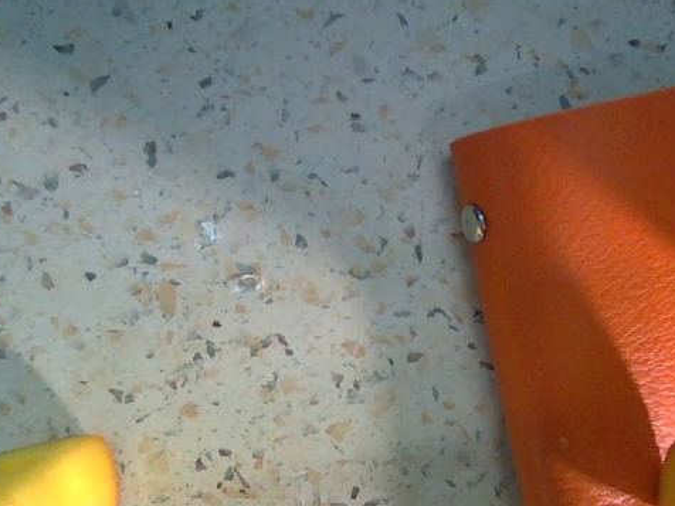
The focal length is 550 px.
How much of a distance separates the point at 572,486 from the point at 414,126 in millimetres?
66

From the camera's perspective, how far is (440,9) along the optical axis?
97mm

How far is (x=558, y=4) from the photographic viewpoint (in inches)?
3.85

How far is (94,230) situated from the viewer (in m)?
0.096

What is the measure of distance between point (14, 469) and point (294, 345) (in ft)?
0.145

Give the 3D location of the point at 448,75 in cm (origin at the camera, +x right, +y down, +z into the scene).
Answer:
(2.0, -3.1, 9.7)

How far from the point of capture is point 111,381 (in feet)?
0.317

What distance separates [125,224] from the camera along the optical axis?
96mm

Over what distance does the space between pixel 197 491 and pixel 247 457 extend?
0.41 inches

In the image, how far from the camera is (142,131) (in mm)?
96

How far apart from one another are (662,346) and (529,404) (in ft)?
0.076

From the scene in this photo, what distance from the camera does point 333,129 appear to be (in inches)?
3.82

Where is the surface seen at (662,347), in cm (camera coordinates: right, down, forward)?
(5.2, 1.5, 8.5)

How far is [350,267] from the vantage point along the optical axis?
0.320 feet

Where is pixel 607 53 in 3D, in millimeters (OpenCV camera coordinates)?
(49, -37, 98)

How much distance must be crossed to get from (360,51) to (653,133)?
0.050 meters

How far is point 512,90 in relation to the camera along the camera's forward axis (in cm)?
9.8
